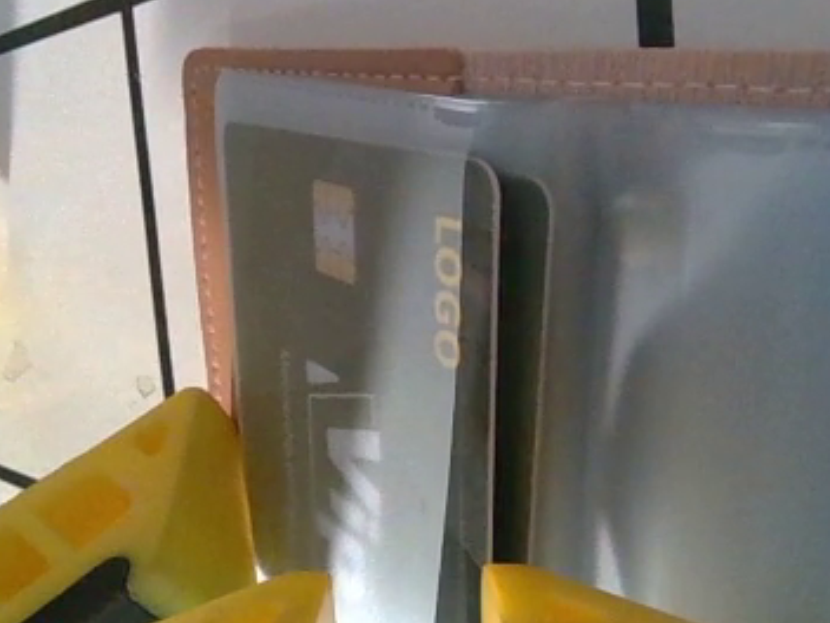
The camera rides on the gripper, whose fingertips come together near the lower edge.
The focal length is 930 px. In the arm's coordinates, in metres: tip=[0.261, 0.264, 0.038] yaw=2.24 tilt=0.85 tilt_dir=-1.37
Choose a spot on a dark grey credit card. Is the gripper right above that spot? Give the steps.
Dark grey credit card: at (350, 336)
Where the gripper would land: (536, 551)
Offset right in the image ≈ -0.026 m
Offset up in the image ≈ 0.024 m
Image right, in the arm's axes = (cos(yaw), sin(yaw)) = (cos(2.24), sin(2.24)) = (-0.620, 0.784)
Image up, in the arm's axes = (-sin(yaw), cos(yaw)) = (-0.784, -0.620)
Move = offset right × image right + offset up × image up = -0.026 × (-0.620, 0.784) + 0.024 × (-0.784, -0.620) = (-0.003, -0.035) m
Goal = tip + move = (0.261, 0.264) + (-0.003, -0.035) = (0.258, 0.229) m
Length of the move = √((-0.003)² + (-0.035)²) = 0.035 m
Lined up (within 0.02 m)? 0.035 ≥ 0.02, so no
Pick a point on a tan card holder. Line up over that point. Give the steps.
Tan card holder: at (338, 71)
Where the gripper would land: (536, 551)
Offset right in the image ≈ -0.033 m
Offset up in the image ≈ 0.058 m
Image right, in the arm's axes = (cos(yaw), sin(yaw)) = (cos(2.24), sin(2.24)) = (-0.620, 0.784)
Image up, in the arm's axes = (-sin(yaw), cos(yaw)) = (-0.784, -0.620)
Move = offset right × image right + offset up × image up = -0.033 × (-0.620, 0.784) + 0.058 × (-0.784, -0.620) = (-0.025, -0.062) m
Goal = tip + move = (0.261, 0.264) + (-0.025, -0.062) = (0.236, 0.202) m
Length of the move = √((-0.025)² + (-0.062)²) = 0.067 m
Lined up already (within 0.02 m)? 0.067 ≥ 0.02, so no
